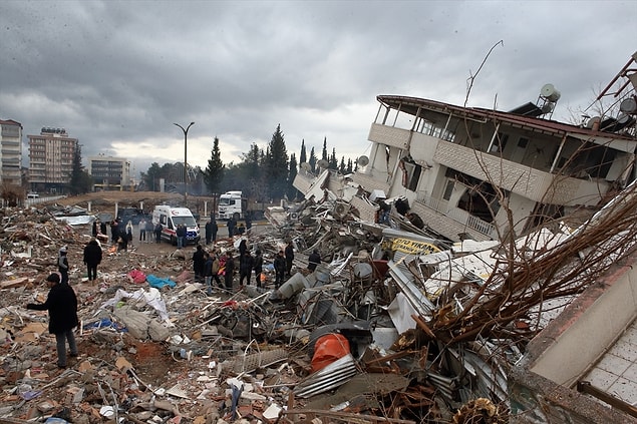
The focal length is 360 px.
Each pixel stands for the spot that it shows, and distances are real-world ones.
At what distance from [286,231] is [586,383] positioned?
1471cm

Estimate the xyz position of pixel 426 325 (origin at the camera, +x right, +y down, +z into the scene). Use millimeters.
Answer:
(1395, 1459, 4691)

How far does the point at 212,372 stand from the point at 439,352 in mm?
3479

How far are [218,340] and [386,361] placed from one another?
11.1 ft

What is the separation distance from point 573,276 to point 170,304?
27.3 feet

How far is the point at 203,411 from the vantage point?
4676 millimetres

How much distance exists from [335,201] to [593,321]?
14.2 meters

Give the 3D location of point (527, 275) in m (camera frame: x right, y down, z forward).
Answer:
(2.10, 0.64, 3.67)

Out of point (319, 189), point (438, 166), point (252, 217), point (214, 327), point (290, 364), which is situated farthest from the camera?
point (252, 217)

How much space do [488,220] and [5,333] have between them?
16.2 m

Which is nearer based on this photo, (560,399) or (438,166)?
(560,399)

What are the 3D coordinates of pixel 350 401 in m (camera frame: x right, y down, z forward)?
(0.42, 2.48, 4.77)

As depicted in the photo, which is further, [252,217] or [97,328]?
[252,217]

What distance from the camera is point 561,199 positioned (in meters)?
13.1

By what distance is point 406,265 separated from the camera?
7.78 m

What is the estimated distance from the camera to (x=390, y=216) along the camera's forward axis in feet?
46.1

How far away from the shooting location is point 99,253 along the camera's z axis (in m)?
10.5

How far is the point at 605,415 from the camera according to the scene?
2562 millimetres

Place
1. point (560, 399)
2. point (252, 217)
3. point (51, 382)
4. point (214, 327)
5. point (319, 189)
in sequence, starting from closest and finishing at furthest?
point (560, 399) → point (51, 382) → point (214, 327) → point (319, 189) → point (252, 217)

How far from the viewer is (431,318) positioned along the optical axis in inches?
187

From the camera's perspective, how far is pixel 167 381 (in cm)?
538

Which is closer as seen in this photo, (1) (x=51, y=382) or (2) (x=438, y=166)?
(1) (x=51, y=382)

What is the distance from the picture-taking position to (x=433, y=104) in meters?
17.1
